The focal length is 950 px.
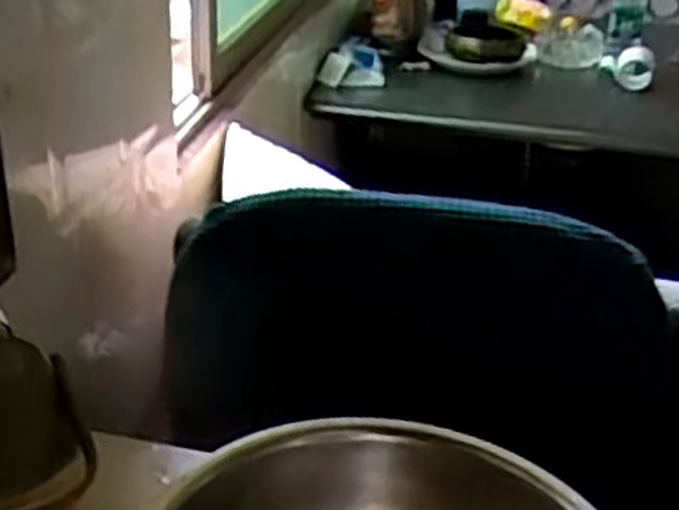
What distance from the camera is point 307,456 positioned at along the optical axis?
623 mm

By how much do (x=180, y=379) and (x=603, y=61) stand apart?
1.283 metres

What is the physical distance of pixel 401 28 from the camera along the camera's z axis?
1.918 meters

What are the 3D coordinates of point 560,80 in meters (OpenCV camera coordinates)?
(0.434, -0.343, 1.923)

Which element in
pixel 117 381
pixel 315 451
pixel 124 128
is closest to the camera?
pixel 315 451

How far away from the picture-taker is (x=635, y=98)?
1.787 meters

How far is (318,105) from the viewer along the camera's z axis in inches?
71.83

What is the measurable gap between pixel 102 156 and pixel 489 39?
965 millimetres

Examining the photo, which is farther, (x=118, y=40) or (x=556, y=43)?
(x=556, y=43)

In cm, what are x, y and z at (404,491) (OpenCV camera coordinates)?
(4.2, 15.5, 62.3)

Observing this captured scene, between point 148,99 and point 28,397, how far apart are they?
653 mm

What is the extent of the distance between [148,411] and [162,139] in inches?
13.66

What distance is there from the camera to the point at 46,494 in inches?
22.19

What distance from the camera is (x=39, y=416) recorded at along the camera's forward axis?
0.569 m

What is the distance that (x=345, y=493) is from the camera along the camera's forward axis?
0.629 metres

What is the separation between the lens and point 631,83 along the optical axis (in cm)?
183.2

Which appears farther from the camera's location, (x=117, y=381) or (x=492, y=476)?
(x=117, y=381)

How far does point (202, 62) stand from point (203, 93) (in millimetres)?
52

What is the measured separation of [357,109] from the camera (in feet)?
5.922

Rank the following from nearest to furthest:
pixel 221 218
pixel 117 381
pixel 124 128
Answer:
1. pixel 221 218
2. pixel 117 381
3. pixel 124 128

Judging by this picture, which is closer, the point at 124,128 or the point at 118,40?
the point at 118,40

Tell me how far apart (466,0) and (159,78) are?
157.5 cm

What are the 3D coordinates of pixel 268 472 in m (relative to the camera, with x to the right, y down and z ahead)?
(-0.046, 0.142, 0.617)
